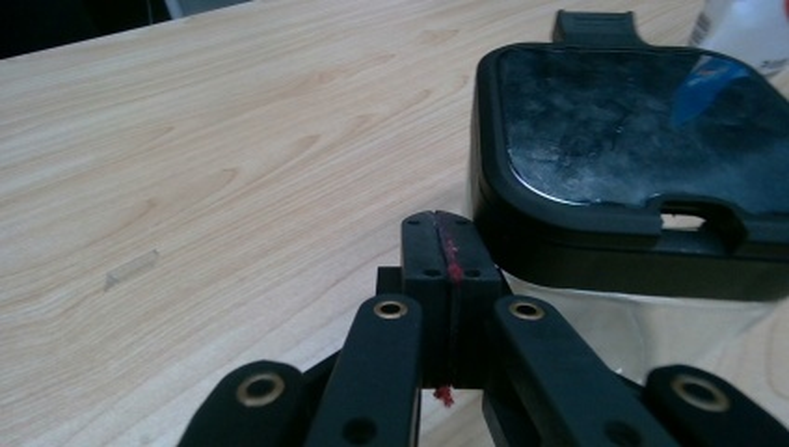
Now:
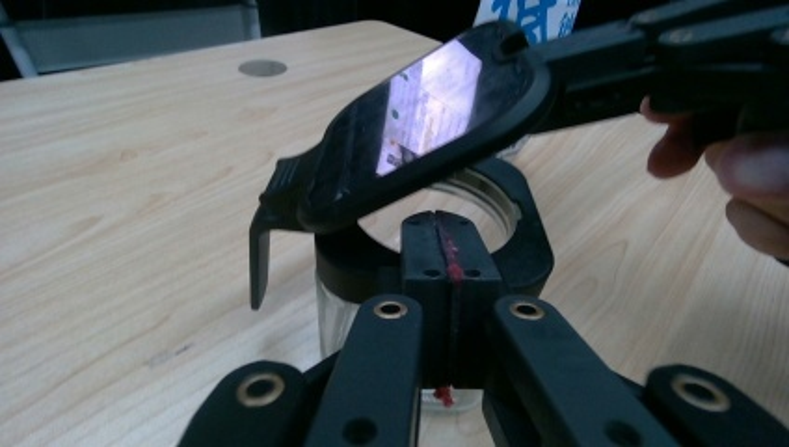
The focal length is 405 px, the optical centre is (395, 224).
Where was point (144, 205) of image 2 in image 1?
[355, 126]
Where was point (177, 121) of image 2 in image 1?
[363, 45]
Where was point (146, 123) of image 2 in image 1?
[333, 47]
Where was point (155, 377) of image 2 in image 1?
hidden
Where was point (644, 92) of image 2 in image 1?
moved
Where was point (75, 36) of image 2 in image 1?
out of view
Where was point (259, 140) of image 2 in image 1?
[449, 63]
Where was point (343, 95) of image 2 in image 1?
[526, 16]
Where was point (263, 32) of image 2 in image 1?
out of view
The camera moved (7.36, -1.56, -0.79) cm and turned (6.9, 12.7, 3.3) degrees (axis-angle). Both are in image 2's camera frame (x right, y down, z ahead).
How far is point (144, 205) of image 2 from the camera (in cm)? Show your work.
In image 1: (355, 126)
Lens distortion: small
Without the rotation = (355, 126) rotated by (-6.9, -12.7, -3.3) degrees = (258, 178)
Shift in x = 258 - 144 = 114 px
Pixels from centre = 258 - 395 = -137 px
Depth = (focal length * move right - pixels from centre * move ahead) / shift = (405 * 7.36 - (-137) * (-0.79)) / 114 = (2980.8 - 108.23) / 114 = 2872.57 / 114 = 25.2 cm
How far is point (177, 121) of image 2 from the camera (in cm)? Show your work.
In image 1: (363, 45)
Lens distortion: small
Without the rotation = (363, 45) rotated by (-6.9, -12.7, -3.3) degrees = (264, 99)
Shift in x = 264 - 177 = 87 px
Pixels from centre = 264 - 395 = -131 px
Depth = (focal length * move right - pixels from centre * move ahead) / shift = (405 * 7.36 - (-131) * (-0.79)) / 87 = (2980.8 - 103.49) / 87 = 2877.31 / 87 = 33.1 cm
